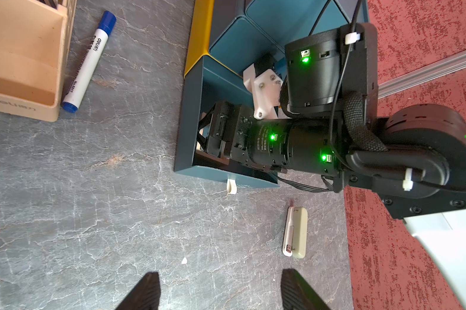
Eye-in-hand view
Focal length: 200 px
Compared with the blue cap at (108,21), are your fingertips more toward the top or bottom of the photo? bottom
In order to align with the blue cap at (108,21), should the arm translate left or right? left
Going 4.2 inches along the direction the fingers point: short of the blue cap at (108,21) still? yes
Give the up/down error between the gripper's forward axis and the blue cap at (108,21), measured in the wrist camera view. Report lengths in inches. up 5.2 inches
